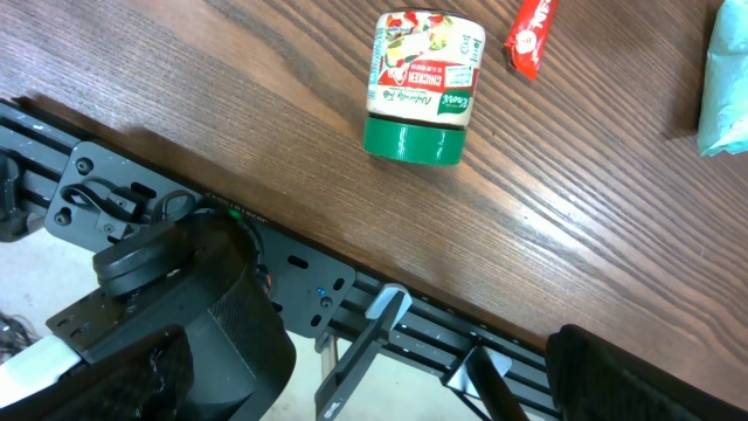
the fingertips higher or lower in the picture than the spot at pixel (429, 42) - Lower
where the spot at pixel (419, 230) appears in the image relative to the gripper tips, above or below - Above
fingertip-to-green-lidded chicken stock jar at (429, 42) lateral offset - Right: 30 millimetres
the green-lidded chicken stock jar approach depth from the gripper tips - 156 millimetres
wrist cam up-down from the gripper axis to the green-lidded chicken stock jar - Up: 64 millimetres
